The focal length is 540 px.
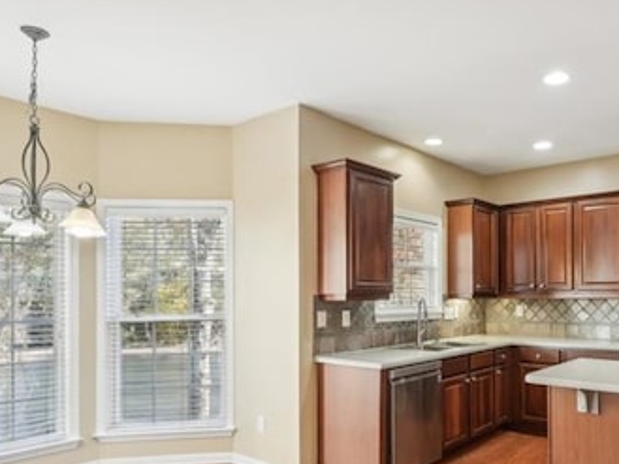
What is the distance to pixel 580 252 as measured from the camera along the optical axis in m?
4.88

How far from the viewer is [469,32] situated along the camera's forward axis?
2876 millimetres

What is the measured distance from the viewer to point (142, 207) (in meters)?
4.58

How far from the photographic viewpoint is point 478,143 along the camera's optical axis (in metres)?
4.85

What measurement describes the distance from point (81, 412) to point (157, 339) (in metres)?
0.76

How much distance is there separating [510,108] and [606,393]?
2.23m

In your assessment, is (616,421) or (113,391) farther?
(113,391)

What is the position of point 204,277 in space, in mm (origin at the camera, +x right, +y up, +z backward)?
(-809, -389, -4549)

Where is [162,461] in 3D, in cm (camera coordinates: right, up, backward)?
(-114, -184, -436)

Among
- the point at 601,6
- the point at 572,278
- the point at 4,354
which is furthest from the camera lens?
the point at 572,278

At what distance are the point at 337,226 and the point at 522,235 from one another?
248cm

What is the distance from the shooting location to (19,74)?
3.87m

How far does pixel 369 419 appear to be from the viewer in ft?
11.7

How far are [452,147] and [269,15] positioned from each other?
8.57 ft

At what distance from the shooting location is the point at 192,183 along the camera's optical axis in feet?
15.2

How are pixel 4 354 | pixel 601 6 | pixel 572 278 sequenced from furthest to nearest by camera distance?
pixel 572 278 > pixel 4 354 > pixel 601 6

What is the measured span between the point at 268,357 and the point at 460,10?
108 inches

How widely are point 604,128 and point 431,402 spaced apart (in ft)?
8.82

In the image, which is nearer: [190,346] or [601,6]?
[601,6]

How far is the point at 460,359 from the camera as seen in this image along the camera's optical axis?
4.33m

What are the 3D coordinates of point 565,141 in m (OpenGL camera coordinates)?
(2.33, 0.82, -4.65)

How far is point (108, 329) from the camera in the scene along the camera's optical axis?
449 cm

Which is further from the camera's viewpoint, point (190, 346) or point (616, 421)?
point (190, 346)
